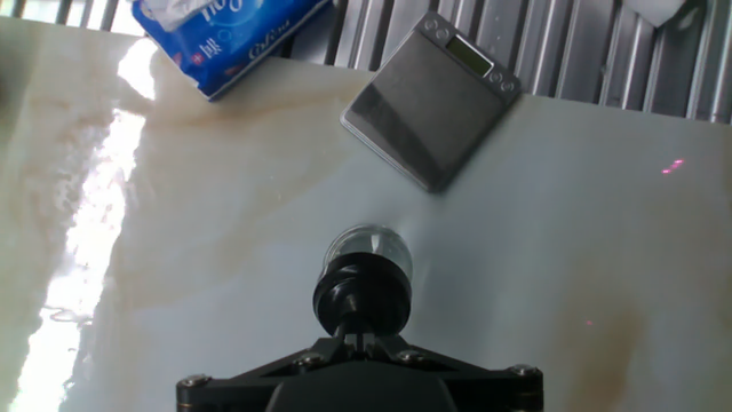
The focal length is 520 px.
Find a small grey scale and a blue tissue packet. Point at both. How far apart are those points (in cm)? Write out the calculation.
Small grey scale: at (438, 96), depth ≈ 43.9 cm
Blue tissue packet: at (220, 44), depth ≈ 41.2 cm
Difference across the image ≈ 18.1 cm
Depth difference = 43.9 - 41.2 = 2.7 cm
Straight-line distance = √(difference across the image² + depth difference²) = √(18.1² + 2.7²) = 18.3 cm
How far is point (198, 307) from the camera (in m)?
0.441
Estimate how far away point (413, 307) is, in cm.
44.1
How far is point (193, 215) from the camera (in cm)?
44.7
